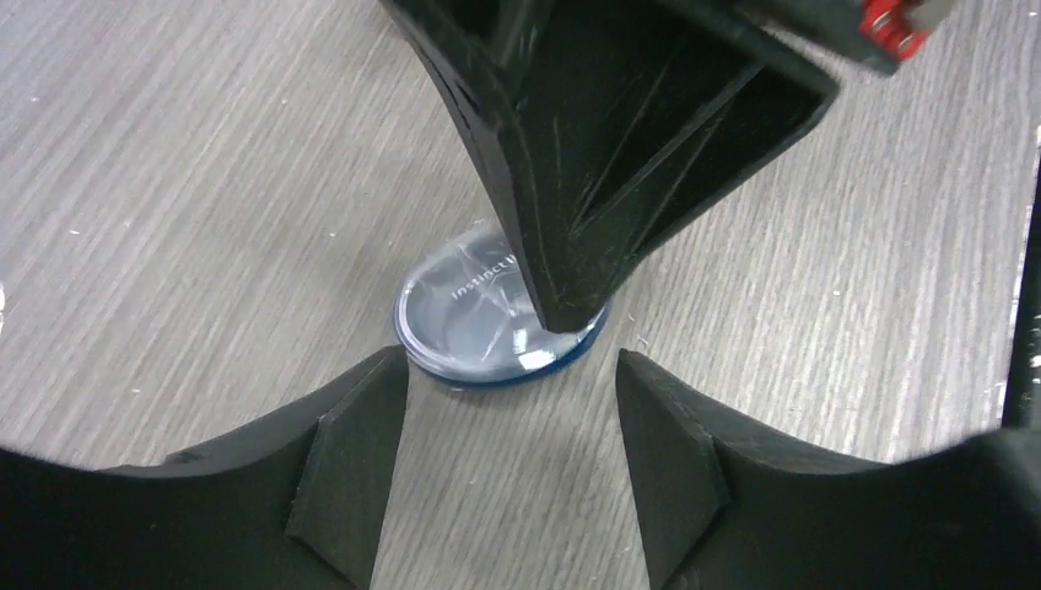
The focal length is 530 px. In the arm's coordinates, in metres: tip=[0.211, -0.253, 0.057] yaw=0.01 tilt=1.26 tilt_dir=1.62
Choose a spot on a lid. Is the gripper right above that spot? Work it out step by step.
Lid: at (475, 338)
Going straight down, the gripper lands at: (526, 394)
Gap right in the picture ≈ -0.017 m
Gap up in the picture ≈ 0.017 m
Picture right, in the arm's axes = (cos(yaw), sin(yaw)) = (cos(0.01), sin(0.01)) = (1.000, 0.010)
Picture up, in the arm's axes = (-sin(yaw), cos(yaw)) = (-0.010, 1.000)
Move = gap right × picture right + gap up × picture up = -0.017 × (1.000, 0.010) + 0.017 × (-0.010, 1.000) = (-0.017, 0.017) m
Target = tip + move = (0.211, -0.253) + (-0.017, 0.017) = (0.194, -0.236) m
Distance to move = √((-0.017)² + 0.017²) = 0.024 m
Lined up (within 0.02 m)? 0.024 ≥ 0.02, so no
